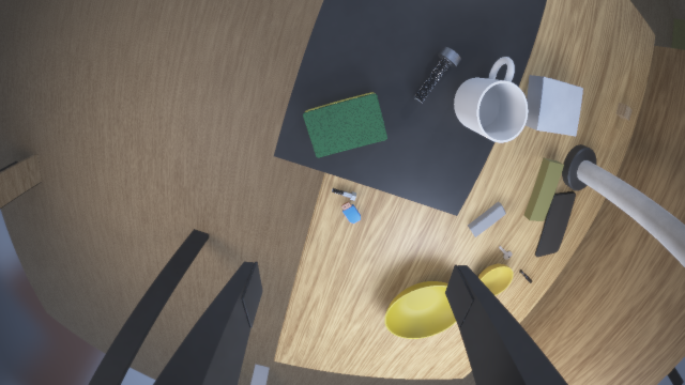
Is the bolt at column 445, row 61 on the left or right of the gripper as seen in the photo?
Right
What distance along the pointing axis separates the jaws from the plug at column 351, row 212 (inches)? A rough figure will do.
12 inches
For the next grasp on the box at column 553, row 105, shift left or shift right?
Right
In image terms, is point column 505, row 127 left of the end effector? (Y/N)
N
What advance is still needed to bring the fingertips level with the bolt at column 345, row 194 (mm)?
292 millimeters
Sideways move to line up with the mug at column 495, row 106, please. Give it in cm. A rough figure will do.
Right 23 centimeters
